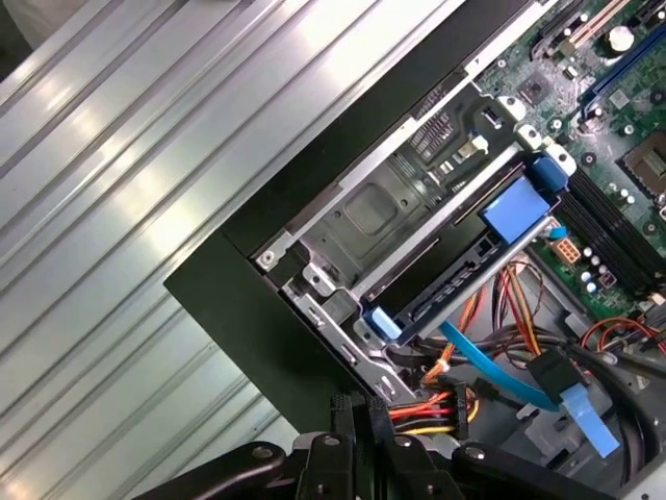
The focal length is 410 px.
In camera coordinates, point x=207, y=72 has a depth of 355mm.
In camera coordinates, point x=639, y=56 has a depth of 325mm.
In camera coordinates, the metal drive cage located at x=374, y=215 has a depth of 348mm.
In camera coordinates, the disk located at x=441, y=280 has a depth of 198mm.
